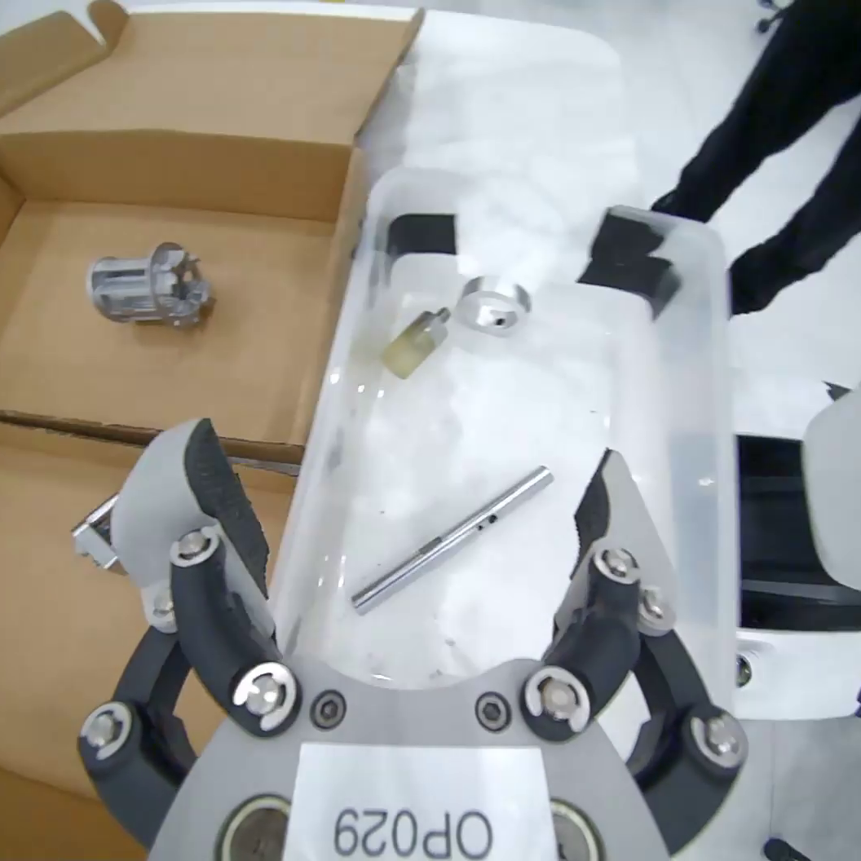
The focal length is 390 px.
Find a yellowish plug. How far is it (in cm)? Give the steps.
Position in the image: (416, 342)
Opposite edges: (388, 370), (448, 309)
Size in pixels = sqrt((448 - 388)^2 + (370 - 309)^2) = 86 px
True size: about 6.5 cm
Distance = focal length * true size / size in pixels = 390 * 6.5 / 86 = 29.5 cm
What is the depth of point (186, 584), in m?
0.07
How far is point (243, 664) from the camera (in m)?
0.06
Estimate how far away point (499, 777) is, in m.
0.05
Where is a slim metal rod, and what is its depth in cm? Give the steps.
Position in the image: (457, 536)
Opposite edges: (355, 607), (551, 472)
Size in pixels = sqrt((551 - 355)^2 + (607 - 472)^2) = 238 px
True size: about 15.6 cm
Distance = focal length * true size / size in pixels = 390 * 15.6 / 238 = 25.6 cm
